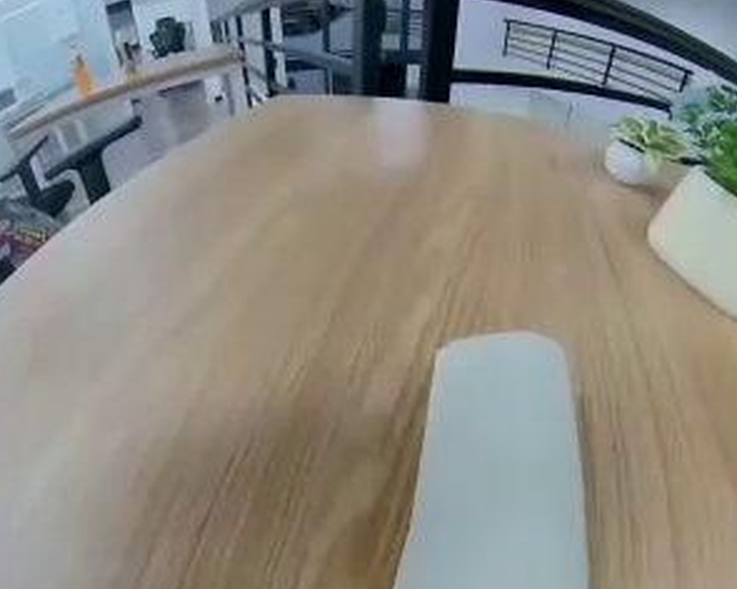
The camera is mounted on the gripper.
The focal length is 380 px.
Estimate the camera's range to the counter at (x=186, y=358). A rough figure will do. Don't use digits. nineteen centimetres
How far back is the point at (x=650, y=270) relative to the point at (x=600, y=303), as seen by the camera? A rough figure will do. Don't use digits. four centimetres
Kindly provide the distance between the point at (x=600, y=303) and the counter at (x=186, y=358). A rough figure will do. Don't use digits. twenty-five centimetres
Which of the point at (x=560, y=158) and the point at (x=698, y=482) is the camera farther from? the point at (x=560, y=158)
